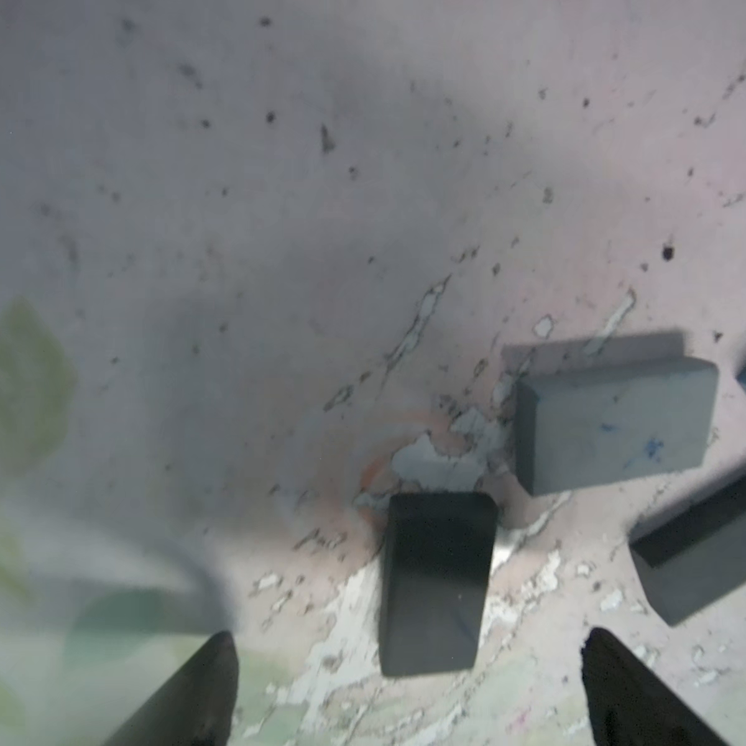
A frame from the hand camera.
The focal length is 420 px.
**Question:** Suppose the robot wants the grey eraser @ (607, 426) dead centre in its view. Should it rotate the camera right or left?
**Answer:** right

**Question:** Tracing a straight line with your finger from the dark eraser @ (740, 529) toward the grey eraser @ (607, 426), do you move right or left?
**Answer:** left

